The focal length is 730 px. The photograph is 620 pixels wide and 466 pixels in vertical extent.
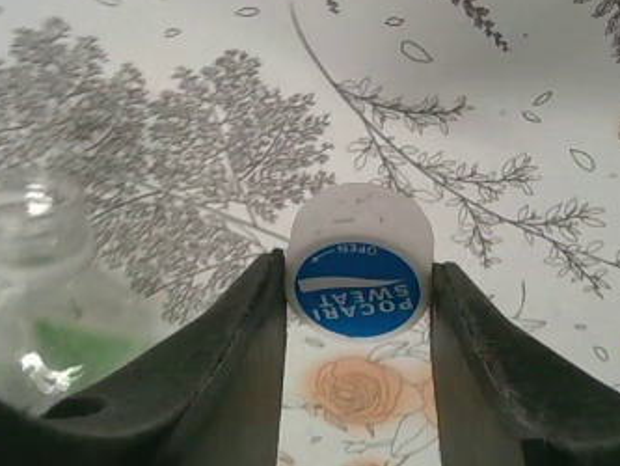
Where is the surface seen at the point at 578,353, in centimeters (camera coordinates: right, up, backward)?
(7.9, -3.5, -21.2)

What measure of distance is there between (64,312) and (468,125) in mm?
142

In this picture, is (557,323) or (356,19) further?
(557,323)

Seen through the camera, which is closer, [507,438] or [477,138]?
[507,438]

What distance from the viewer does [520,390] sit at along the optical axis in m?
0.081

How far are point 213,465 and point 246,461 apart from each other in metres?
0.022

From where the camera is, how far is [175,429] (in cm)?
6.7

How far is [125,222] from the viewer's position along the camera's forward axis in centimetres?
22.2

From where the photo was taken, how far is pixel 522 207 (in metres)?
0.194

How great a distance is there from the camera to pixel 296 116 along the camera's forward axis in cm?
19.5

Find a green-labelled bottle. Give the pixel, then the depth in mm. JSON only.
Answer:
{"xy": [23, 287], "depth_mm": 242}

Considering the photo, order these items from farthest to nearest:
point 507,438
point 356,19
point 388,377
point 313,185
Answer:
point 388,377
point 313,185
point 356,19
point 507,438

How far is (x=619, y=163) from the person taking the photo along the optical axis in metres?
0.183

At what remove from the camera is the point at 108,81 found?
20.2 centimetres

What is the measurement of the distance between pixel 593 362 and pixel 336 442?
0.287 ft

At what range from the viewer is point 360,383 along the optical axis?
0.233m

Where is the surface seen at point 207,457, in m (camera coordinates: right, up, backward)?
(-0.010, -0.023, -0.078)

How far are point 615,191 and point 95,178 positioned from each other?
0.477 feet
